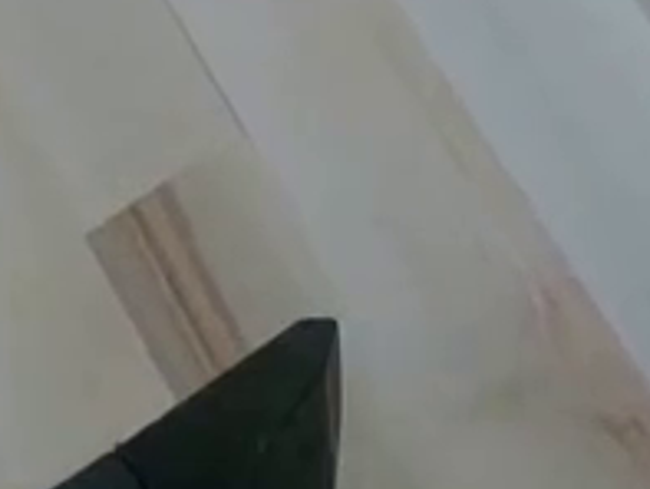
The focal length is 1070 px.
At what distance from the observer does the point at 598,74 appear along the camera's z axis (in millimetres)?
236

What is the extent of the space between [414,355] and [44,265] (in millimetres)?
90

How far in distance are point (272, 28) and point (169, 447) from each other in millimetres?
189

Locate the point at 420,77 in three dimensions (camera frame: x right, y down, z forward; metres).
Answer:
(0.022, -0.038, 0.246)

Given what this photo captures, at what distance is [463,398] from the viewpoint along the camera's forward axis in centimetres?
23.6

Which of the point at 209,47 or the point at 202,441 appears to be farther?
the point at 209,47

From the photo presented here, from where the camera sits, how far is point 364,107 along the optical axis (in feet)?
0.81

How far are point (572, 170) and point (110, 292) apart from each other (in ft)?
0.36

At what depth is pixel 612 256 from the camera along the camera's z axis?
231 millimetres

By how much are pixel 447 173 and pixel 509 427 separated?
0.187 feet

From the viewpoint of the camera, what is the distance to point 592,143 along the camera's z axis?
23.5 centimetres

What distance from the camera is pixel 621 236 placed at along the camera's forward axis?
9.09 inches

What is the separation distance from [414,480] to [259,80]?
3.83 inches

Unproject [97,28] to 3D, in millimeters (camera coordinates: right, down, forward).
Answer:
(-54, -53, 267)

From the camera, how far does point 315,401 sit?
92 millimetres

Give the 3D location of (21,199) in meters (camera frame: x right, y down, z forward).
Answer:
(-0.071, -0.011, 0.267)

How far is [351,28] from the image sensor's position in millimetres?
252

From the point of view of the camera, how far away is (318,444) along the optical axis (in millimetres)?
95

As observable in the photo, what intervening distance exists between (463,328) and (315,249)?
0.04 m

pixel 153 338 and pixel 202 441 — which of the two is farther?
pixel 153 338
